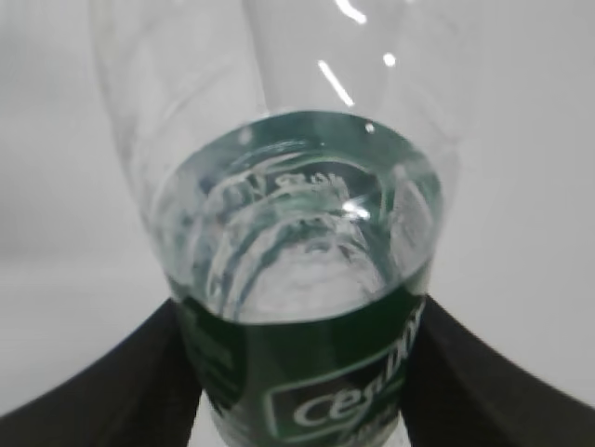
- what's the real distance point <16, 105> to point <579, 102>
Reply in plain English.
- My estimate is 366 mm.
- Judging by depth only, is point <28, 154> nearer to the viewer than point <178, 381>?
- nope
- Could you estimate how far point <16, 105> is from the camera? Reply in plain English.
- I'd estimate 298 mm.
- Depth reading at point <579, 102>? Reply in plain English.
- About 299 mm.
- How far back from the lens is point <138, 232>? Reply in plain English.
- Around 333 mm.
